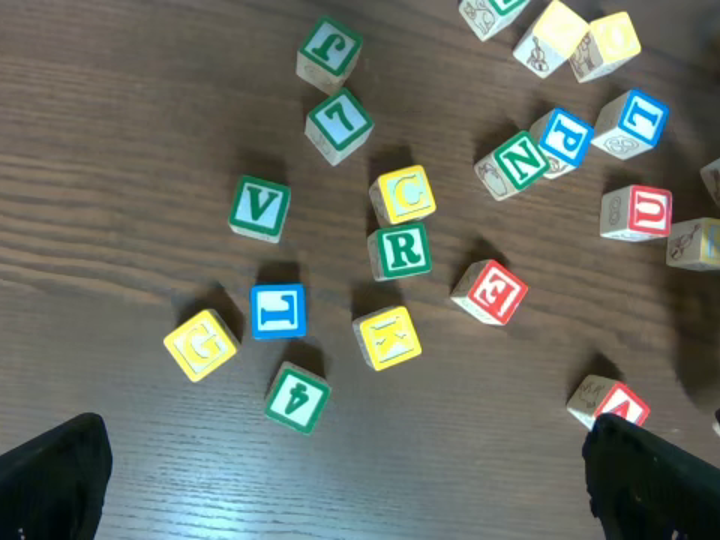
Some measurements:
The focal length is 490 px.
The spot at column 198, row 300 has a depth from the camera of 30 centimeters.
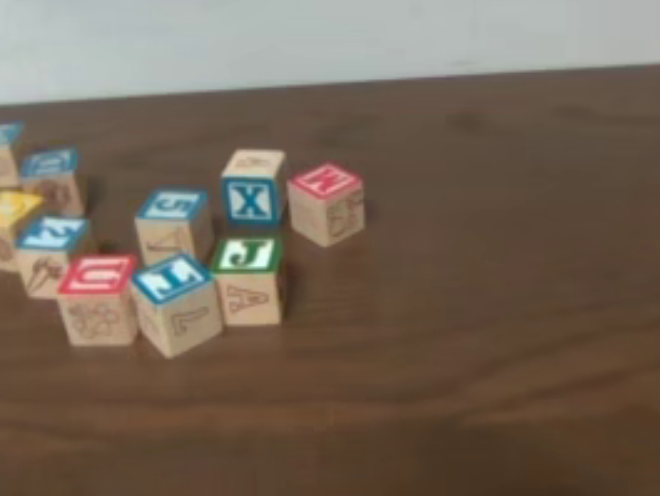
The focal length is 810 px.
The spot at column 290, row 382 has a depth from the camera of 35 centimeters.
